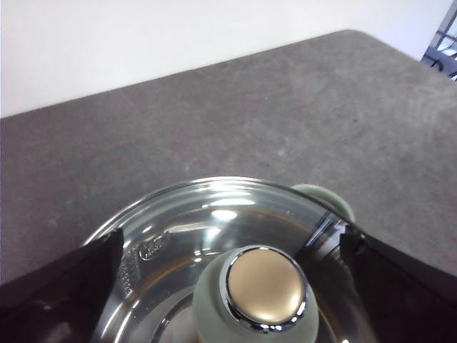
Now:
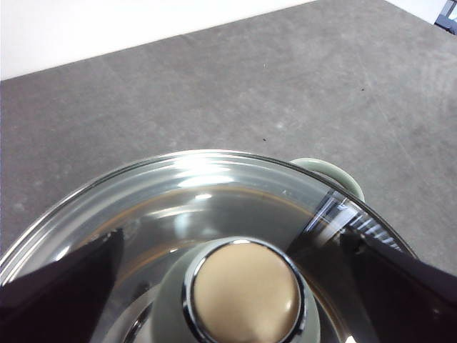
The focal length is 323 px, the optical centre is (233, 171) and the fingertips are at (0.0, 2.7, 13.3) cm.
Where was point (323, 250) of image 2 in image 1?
[321, 262]
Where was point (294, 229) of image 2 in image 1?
[296, 244]
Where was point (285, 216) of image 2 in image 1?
[289, 232]
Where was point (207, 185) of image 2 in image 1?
[225, 206]
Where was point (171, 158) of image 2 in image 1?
[196, 184]
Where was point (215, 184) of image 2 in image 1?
[232, 205]
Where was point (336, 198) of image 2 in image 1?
[332, 219]
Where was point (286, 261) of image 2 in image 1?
[294, 264]
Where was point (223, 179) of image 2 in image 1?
[238, 201]
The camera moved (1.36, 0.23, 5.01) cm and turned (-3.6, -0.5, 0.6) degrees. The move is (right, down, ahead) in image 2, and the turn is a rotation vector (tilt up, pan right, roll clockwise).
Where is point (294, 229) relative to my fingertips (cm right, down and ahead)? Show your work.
Match in image 1: (296, 244)
Lens distortion: small
Without the rotation = (296, 244) rotated by (3.6, 0.5, -0.6) degrees = (299, 222)
Shift in y = 222 - 229 = -7 px, too small to triangulate
Depth: about 23.0 cm
Right of the camera = (x - centre x) * depth / focal length = (294 - 233) * 23.0 / 323 = 4.3 cm
Down from the camera = (y - centre y) * depth / focal length = (229 - 171) * 23.0 / 323 = 4.1 cm
From the fingertips = (right, down, depth) - fingertips = (4.3, 4.1, 23.0) - (0.0, 2.7, 13.3) = (4.3, 1.4, 9.7) cm
Would closing now pinch that exact spot? no
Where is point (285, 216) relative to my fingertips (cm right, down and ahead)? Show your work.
Match in image 1: (289, 232)
Lens distortion: small
Without the rotation = (289, 232) rotated by (3.6, 0.5, -0.6) degrees = (292, 211)
Shift in x = 292 - 285 = 7 px, too small to triangulate
Depth: about 23.0 cm
Right of the camera = (x - centre x) * depth / focal length = (285 - 233) * 23.0 / 323 = 3.7 cm
Down from the camera = (y - centre y) * depth / focal length = (216 - 171) * 23.0 / 323 = 3.2 cm
From the fingertips = (right, down, depth) - fingertips = (3.7, 3.2, 23.0) - (0.0, 2.7, 13.3) = (3.7, 0.5, 9.7) cm
Would closing now pinch that exact spot? no
